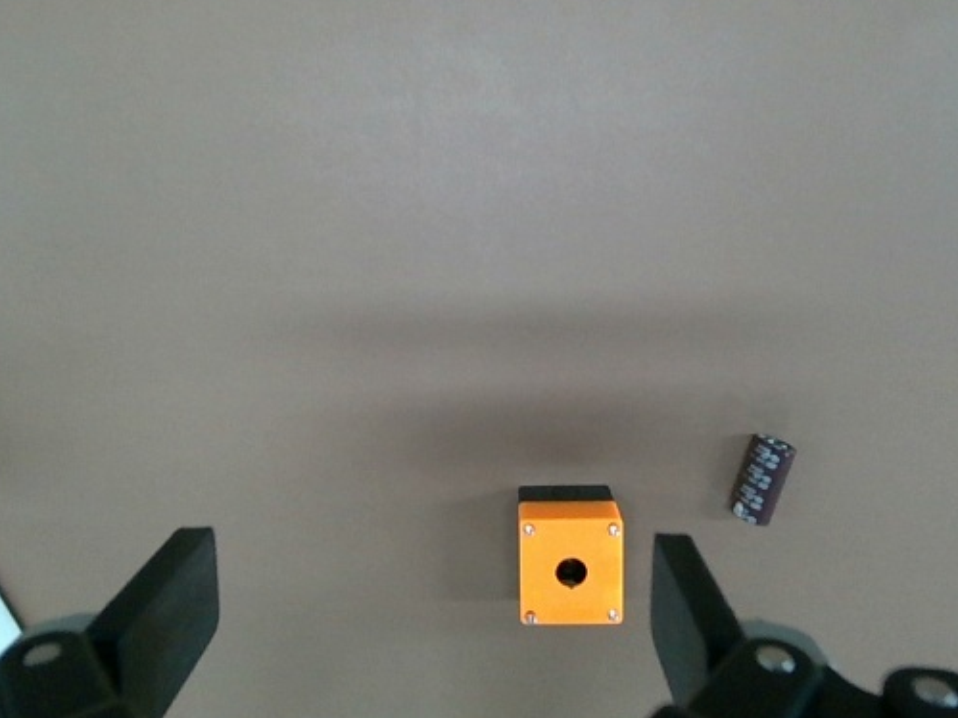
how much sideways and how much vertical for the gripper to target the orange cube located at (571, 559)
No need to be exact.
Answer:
right by 0.07 meters, down by 0.18 meters
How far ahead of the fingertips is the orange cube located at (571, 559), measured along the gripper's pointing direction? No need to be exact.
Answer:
0.35 meters
